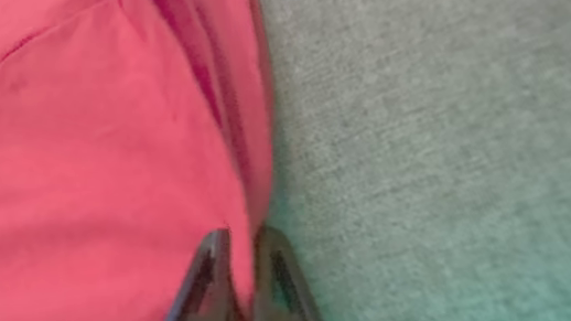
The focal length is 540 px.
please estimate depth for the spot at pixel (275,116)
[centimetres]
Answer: 11.4
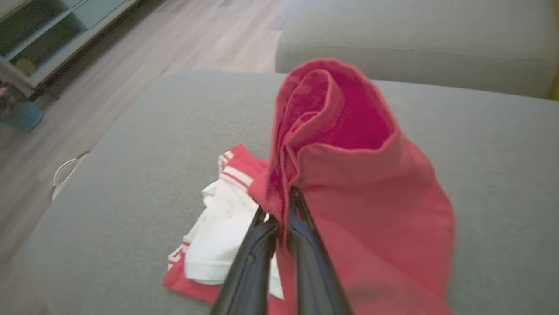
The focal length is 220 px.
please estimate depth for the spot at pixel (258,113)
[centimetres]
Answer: 32.8
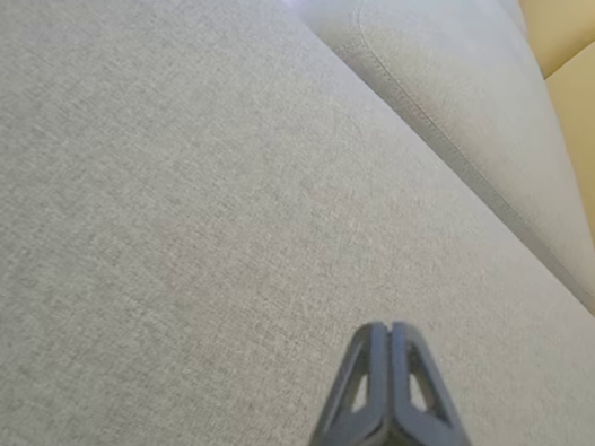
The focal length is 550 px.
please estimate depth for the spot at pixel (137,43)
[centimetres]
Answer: 27.2
